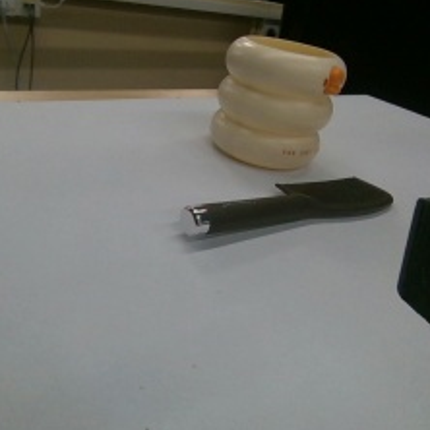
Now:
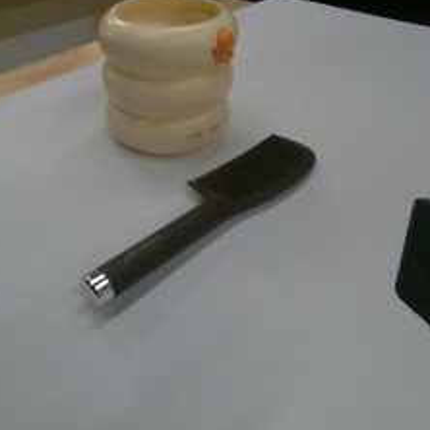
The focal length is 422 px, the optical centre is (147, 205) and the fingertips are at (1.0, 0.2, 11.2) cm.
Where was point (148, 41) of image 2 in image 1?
[271, 60]
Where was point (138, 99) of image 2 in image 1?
[248, 108]
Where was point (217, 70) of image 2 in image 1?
[322, 102]
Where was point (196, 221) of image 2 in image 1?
[286, 204]
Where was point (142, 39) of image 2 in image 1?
[266, 58]
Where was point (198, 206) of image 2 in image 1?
[288, 196]
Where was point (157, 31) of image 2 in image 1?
[281, 54]
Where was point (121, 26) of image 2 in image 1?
[249, 47]
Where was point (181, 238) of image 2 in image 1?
[271, 212]
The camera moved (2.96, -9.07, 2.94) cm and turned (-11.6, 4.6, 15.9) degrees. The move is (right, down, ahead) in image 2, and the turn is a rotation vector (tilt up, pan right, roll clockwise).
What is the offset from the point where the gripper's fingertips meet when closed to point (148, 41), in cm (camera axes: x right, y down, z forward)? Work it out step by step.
Same point in image 1: (271, 60)
Lens distortion: small
Without the rotation = (271, 60) rotated by (11.6, -4.6, -15.9) degrees = (186, -67)
Shift in y = -67 − 41 = -108 px
Pixels from centre = -67 − 205 = -272 px
Depth = (focal length × move down − pixels from centre × move ahead) / shift = (422 × (-9.07) − (-272) × 2.94) / (-108) = (-3827.54 − (-799.68)) / (-108) = -3027.86 / (-108) = 28.0 cm
Right of the camera = (x − centre x) × depth / focal length = (148 − 147) × 28.0 / 422 = 0.1 cm
Down from the camera = (y − centre y) × depth / focal length = (41 − 205) × 28.0 / 422 = -10.9 cm
From the fingertips = (right, down, depth) − fingertips = (0.1, -10.9, 28.0) − (1.0, 0.2, 11.2) = (-0.9, -11.1, 16.8) cm
Between the fingers? no
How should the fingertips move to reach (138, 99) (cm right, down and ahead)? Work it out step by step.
Same point in image 1: (248, 108)
Lens distortion: small
Without the rotation = (248, 108) rotated by (11.6, -4.6, -15.9) degrees = (175, -6)
Shift in y = -6 − 99 = -105 px
Pixels from centre = -6 − 205 = -211 px
Depth = (focal length × move down − pixels from centre × move ahead) / shift = (422 × (-9.07) − (-211) × 2.94) / (-105) = (-3827.54 − (-620.34)) / (-105) = -3207.2 / (-105) = 30.5 cm
Right of the camera = (x − centre x) × depth / focal length = (138 − 147) × 30.5 / 422 = -0.7 cm
Down from the camera = (y − centre y) × depth / focal length = (99 − 205) × 30.5 / 422 = -7.7 cm
From the fingertips = (right, down, depth) − fingertips = (-0.7, -7.7, 30.5) − (1.0, 0.2, 11.2) = (-1.7, -7.9, 19.3) cm
Between the fingers? no
